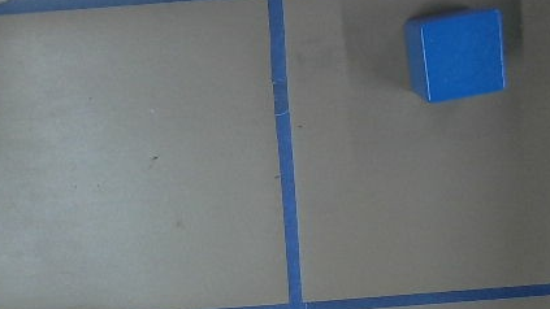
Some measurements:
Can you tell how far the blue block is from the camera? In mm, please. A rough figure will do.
364 mm

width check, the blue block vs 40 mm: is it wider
Yes

